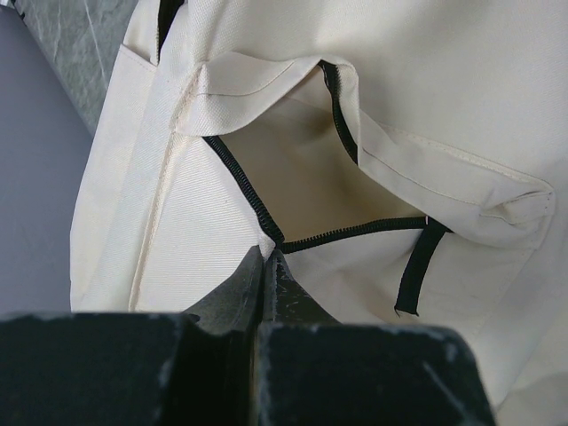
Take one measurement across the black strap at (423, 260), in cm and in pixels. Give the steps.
Physical size ≈ 6.3 cm
Opposite edges: (404, 310), (438, 223)
Size in the image = √((438 - 404)² + (310 - 223)²) = 93 px
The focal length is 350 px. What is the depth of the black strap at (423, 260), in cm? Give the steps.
Distance from the camera = focal length × physical size / size in the image = 350 × 6.3 / 93 = 23.7 cm
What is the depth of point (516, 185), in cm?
21.7
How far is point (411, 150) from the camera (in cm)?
23.5
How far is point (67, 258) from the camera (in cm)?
37.6
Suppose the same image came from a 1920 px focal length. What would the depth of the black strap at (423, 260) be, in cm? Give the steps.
Distance from the camera = focal length × physical size / size in the image = 1920 × 6.3 / 93 = 130.1 cm
